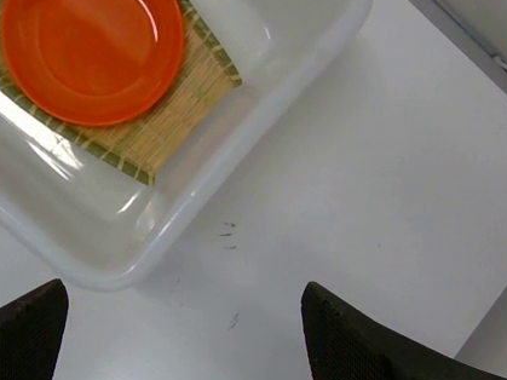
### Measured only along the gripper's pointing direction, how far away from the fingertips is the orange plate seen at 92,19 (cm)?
approximately 31.5cm

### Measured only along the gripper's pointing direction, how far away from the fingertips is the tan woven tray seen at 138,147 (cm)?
approximately 24.6cm

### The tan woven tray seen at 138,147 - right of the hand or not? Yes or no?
no

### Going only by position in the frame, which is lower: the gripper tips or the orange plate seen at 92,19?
the gripper tips

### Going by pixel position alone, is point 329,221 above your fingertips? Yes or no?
yes

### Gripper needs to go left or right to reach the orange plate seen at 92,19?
left

